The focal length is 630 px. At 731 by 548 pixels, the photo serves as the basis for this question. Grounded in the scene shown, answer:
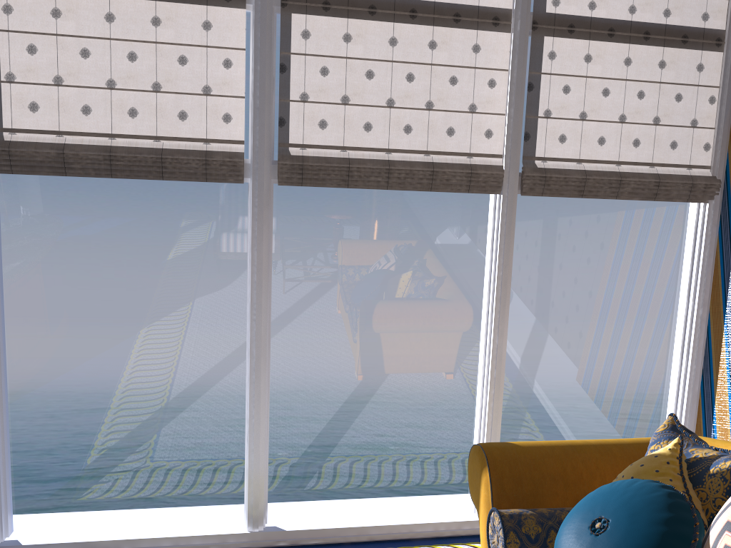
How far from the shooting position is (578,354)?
88.4ft

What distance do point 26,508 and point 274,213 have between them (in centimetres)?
1382

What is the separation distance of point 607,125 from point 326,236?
887 inches

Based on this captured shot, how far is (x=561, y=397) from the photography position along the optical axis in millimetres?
26822

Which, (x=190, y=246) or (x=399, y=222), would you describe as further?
(x=399, y=222)

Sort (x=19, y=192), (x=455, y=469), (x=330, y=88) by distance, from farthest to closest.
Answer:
(x=455, y=469) > (x=19, y=192) > (x=330, y=88)

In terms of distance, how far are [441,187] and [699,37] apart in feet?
6.28

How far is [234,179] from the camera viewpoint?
3599mm

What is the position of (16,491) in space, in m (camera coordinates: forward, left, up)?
(21.82, 12.51, -7.26)

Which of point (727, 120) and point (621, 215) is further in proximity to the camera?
point (621, 215)

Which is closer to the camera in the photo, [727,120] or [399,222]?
[727,120]

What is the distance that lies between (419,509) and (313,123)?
7.29 m

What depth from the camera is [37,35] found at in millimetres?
3331

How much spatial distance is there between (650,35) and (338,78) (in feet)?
6.47

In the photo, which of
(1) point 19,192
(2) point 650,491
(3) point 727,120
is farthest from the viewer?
(1) point 19,192

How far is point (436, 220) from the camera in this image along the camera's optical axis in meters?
27.2

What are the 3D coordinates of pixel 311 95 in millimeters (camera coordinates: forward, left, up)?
(3619, 386, 1061)

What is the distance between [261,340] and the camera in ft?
12.3

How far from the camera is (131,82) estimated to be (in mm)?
3446

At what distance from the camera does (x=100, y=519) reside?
5667 millimetres

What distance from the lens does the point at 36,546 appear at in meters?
3.66

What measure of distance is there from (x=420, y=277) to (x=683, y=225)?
38.1 feet

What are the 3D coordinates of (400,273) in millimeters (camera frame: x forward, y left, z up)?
(26484, -878, 297)
